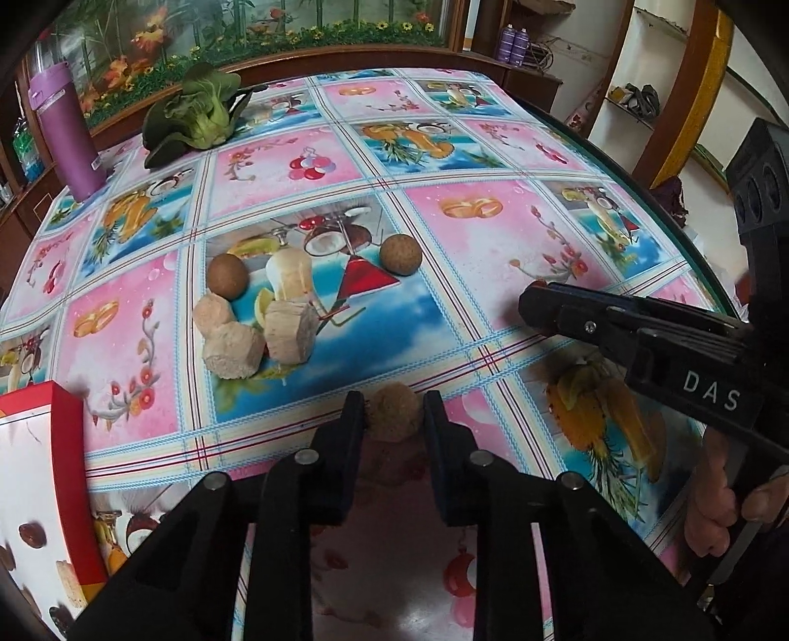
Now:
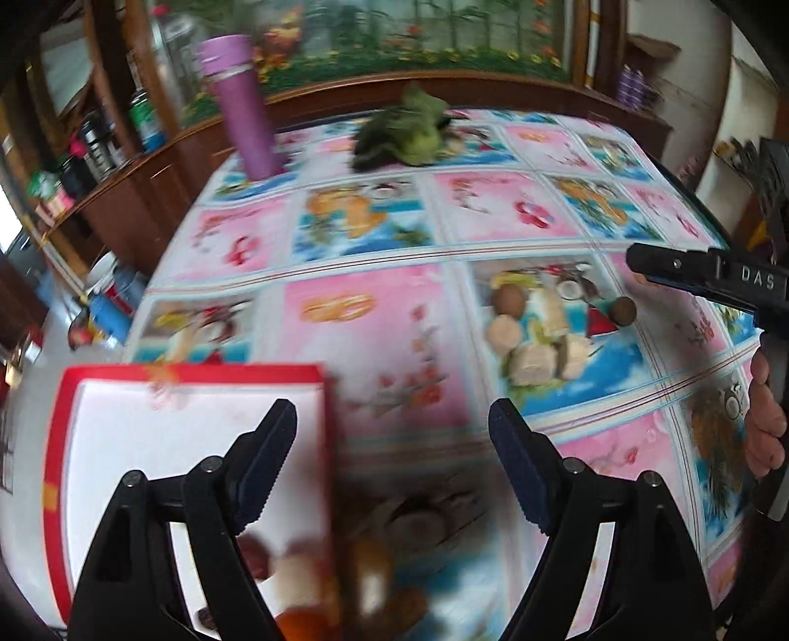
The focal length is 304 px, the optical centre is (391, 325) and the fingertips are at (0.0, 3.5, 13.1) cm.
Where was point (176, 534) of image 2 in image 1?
out of view
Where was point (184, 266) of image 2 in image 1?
[19, 304]
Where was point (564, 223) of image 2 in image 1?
[347, 168]
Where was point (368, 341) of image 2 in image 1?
[109, 349]
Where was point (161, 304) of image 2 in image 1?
[4, 345]
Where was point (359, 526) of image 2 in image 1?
[110, 540]
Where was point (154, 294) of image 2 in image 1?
[1, 335]
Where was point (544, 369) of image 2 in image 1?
[227, 356]
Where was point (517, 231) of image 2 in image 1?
[279, 191]
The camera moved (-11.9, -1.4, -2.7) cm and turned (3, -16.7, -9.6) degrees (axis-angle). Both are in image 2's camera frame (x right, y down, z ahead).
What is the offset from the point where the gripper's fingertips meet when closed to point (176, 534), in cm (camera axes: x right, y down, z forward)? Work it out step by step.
In image 1: out of view, so can't triangulate
Estimated depth ~ 11.6 cm
Right of the camera ~ -13.2 cm
Down from the camera ~ 12.9 cm
From the fingertips = (right, down, depth) - fingertips = (-13.2, 12.9, 11.6) - (0.0, 3.5, 13.1) = (-13.2, 9.4, -1.5) cm
Would closing now pinch that exact spot? no
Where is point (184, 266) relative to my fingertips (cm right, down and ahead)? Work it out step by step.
In image 1: (19, 304)
Lens distortion: too large to triangulate
Estimated depth ~ 25.7 cm
Right of the camera ~ -21.4 cm
Down from the camera ~ -6.1 cm
From the fingertips = (right, down, depth) - fingertips = (-21.4, -6.1, 25.7) - (0.0, 3.5, 13.1) = (-21.4, -9.6, 12.6) cm
Would closing now pinch that exact spot? no
